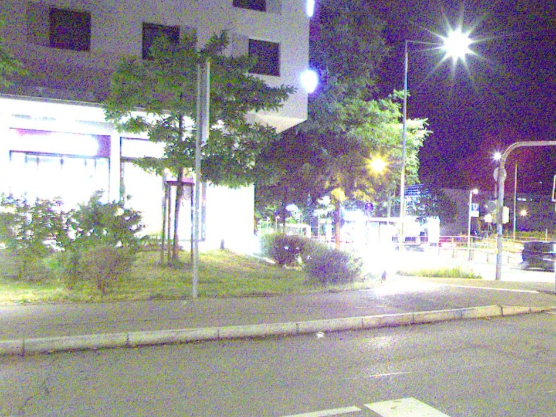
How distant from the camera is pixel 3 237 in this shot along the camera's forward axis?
11.2 m

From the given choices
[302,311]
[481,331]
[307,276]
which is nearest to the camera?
[481,331]

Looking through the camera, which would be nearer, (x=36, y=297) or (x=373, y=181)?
(x=36, y=297)

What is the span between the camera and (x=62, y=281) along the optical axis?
10.4 m

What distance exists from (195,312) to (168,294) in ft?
4.85

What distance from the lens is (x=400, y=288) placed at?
1106 centimetres

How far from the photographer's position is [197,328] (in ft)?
24.5

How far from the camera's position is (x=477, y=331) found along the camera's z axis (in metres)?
7.87

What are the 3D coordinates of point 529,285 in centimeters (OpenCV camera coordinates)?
(635, 187, 1375)

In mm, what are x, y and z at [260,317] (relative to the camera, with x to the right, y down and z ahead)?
(-229, 1453, 8079)

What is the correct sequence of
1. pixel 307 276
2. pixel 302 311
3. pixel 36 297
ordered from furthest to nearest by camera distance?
pixel 307 276, pixel 36 297, pixel 302 311

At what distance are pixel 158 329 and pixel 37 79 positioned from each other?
15246 mm

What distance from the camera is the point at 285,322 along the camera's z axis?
26.2 feet

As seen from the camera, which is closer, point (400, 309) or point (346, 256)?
point (400, 309)

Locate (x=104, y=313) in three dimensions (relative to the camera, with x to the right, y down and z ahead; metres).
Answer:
(-2.27, 1.35, 8.11)

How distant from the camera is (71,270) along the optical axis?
33.9ft

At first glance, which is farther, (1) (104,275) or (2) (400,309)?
(1) (104,275)

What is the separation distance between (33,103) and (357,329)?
46.5 feet

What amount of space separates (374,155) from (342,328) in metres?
23.1

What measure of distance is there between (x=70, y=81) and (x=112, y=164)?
2.83 meters

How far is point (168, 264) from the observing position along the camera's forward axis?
14287 mm

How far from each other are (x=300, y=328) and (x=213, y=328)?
1.24 metres

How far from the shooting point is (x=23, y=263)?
43.8ft
